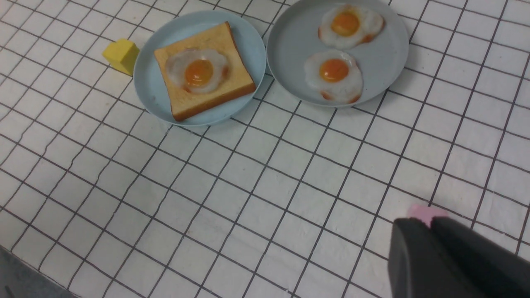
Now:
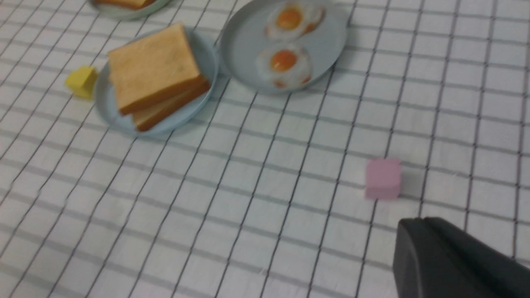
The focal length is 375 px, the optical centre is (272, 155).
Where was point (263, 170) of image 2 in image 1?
[300, 186]
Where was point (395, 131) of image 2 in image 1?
[445, 173]
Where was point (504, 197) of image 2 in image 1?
out of view
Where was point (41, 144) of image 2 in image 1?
[76, 112]
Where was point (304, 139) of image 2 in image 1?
[346, 162]
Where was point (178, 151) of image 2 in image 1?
[214, 147]
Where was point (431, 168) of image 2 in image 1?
[478, 222]
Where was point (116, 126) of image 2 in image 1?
[153, 109]
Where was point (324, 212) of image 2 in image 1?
[358, 245]
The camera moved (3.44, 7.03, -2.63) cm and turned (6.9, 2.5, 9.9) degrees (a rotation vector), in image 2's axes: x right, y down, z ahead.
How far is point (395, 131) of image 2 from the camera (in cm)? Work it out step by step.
Same point in image 1: (445, 173)
Lens distortion: small
Corrected for the turn = (445, 173) rotated by (-6.9, -2.5, -9.9) degrees = (431, 189)
Disparity in y = 189 − 131 = 58 px
Pixels from centre = 189 − 155 = 34 px
Depth = (focal length × move down − pixels from centre × move ahead) / disparity = (375 × 7.03 − 34 × (-2.63)) / 58 = (2636.25 − (-89.42)) / 58 = 2725.67 / 58 = 47.0 cm
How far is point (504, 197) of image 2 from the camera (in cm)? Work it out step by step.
Same point in image 1: out of view, so can't triangulate
Depth ≈ 41.2 cm
